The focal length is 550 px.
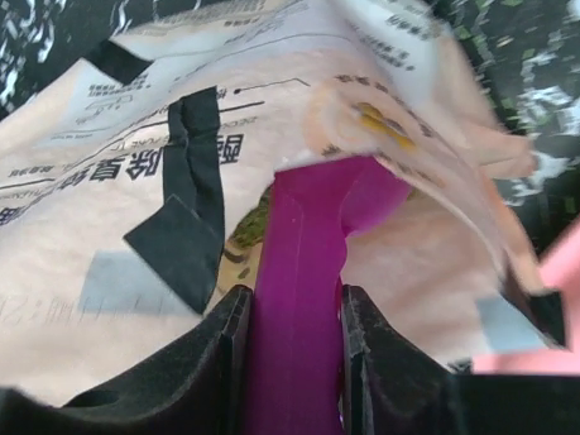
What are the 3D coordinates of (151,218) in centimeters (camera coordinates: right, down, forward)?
(-3.7, 0.0, 15.2)

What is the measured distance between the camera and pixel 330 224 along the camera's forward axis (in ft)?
0.46

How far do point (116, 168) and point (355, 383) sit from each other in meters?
0.11

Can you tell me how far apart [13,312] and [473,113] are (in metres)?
0.23

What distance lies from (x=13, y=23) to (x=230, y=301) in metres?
0.41

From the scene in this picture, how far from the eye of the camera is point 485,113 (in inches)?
11.16

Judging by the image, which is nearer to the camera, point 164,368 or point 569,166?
point 164,368

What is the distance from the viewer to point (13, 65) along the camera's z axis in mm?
461

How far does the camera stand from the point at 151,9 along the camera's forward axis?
373mm

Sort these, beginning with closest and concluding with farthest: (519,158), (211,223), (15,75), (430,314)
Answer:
(211,223)
(430,314)
(519,158)
(15,75)

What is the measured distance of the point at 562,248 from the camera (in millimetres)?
223

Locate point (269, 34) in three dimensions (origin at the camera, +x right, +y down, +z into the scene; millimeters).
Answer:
(-7, -64, 194)

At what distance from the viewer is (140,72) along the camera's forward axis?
25.6 centimetres

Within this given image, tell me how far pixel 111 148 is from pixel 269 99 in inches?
2.14

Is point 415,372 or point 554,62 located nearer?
point 415,372

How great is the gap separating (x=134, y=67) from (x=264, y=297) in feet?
0.56

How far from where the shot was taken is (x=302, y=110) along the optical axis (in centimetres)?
15.7

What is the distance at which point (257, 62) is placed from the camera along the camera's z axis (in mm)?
180

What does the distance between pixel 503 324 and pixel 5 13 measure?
440 mm

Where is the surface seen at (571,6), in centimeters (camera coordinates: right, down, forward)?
(13.6, -10.1, 25.6)

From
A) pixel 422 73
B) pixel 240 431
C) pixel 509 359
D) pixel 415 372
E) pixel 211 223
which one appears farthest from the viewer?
pixel 509 359

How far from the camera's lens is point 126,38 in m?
0.28

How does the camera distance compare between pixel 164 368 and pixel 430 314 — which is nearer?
pixel 164 368
